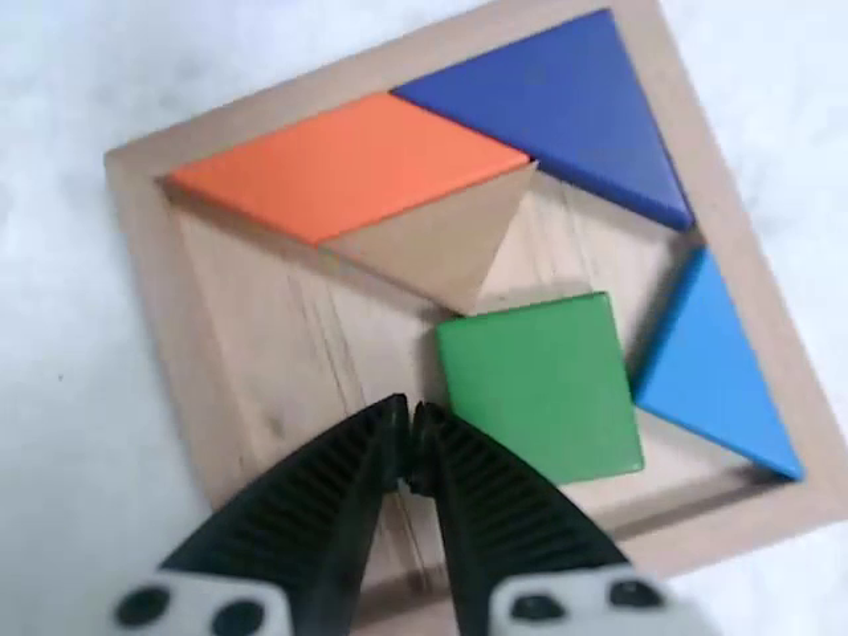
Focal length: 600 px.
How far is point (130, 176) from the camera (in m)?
0.140
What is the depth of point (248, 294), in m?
0.146
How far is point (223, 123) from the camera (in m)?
0.140
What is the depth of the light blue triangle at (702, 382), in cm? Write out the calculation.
Actual size ≈ 2.8 cm
Edge pixels: (643, 408), (756, 360)
Size in the image = √((756 - 643)² + (408 - 360)²) = 123 px
Depth = focal length × actual size / size in the image = 600 × 2.8 / 123 = 13.7 cm
